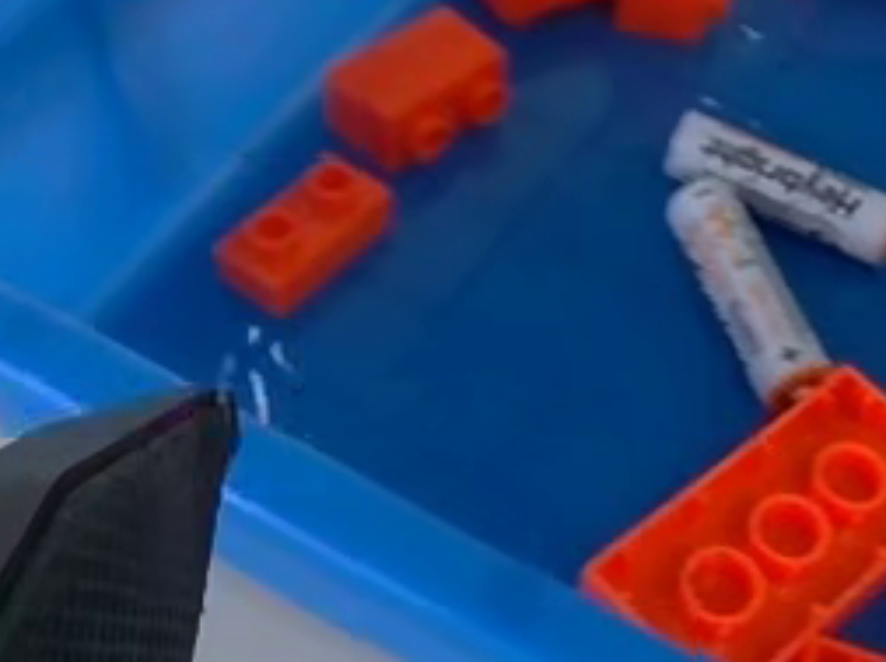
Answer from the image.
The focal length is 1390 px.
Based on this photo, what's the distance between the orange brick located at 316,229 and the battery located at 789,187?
Approximately 3.3 inches.
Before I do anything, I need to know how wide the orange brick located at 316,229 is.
Approximately 0.7 inches.
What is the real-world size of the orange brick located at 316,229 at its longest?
Approximately 1.2 inches.
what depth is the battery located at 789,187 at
Approximately 9.8 inches.
